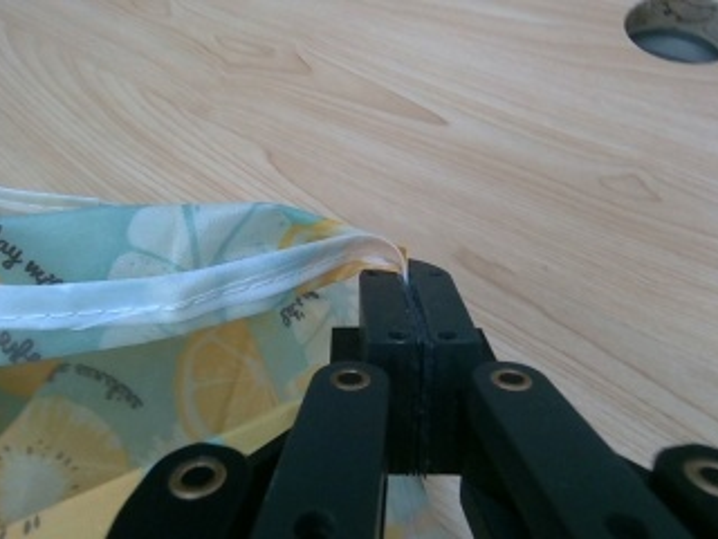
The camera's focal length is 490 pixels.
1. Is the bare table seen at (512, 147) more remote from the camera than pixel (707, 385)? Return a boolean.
True
